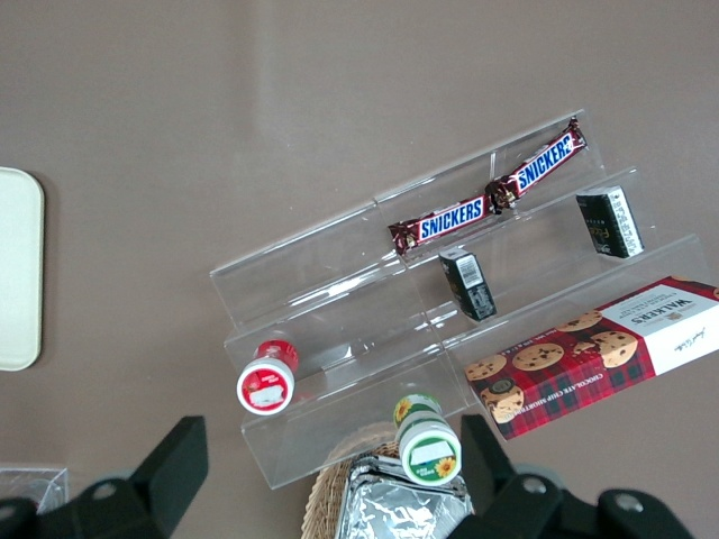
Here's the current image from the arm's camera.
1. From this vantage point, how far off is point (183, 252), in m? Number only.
0.566
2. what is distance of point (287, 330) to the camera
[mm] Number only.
588
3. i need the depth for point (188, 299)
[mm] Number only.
574
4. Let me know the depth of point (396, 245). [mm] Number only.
514
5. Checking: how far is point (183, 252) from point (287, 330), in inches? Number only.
6.5
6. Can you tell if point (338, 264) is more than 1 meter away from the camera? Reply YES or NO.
NO
